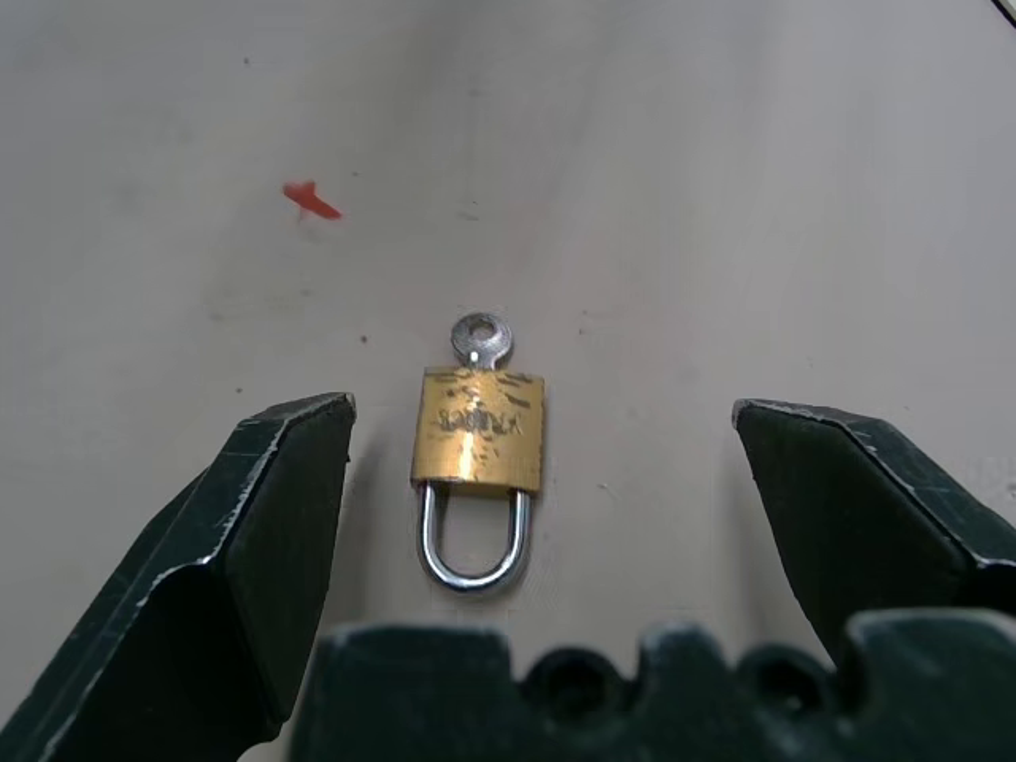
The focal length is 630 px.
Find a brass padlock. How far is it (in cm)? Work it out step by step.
Position in the image: (481, 411)
Opposite edges: (469, 592), (486, 314)
Span in pixels = sqrt((486 - 469)^2 + (592 - 314)^2) = 279 px
Real span ≈ 5.6 cm
Distance from the camera = focal length * real span / span in pixels = 630 * 5.6 / 279 = 12.6 cm
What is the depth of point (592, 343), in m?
0.136
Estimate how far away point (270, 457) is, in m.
0.070
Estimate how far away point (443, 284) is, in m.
0.142
